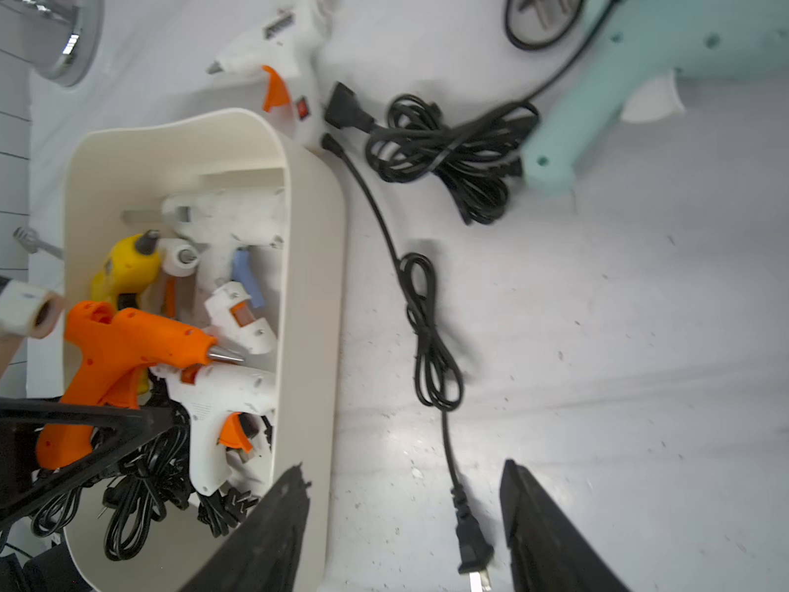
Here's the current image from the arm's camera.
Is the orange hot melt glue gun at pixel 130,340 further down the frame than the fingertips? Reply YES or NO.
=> NO
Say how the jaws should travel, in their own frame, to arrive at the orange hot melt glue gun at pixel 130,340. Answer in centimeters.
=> left by 18.5 centimeters, then down by 3.5 centimeters, then forward by 12.0 centimeters
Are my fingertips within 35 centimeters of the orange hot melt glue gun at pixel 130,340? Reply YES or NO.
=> YES
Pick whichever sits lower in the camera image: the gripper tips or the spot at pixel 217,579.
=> the spot at pixel 217,579
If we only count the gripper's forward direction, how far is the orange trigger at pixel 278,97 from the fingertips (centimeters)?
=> 23.7 centimeters
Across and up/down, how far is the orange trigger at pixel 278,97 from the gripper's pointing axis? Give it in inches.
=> left by 4.1 inches, then up by 4.0 inches
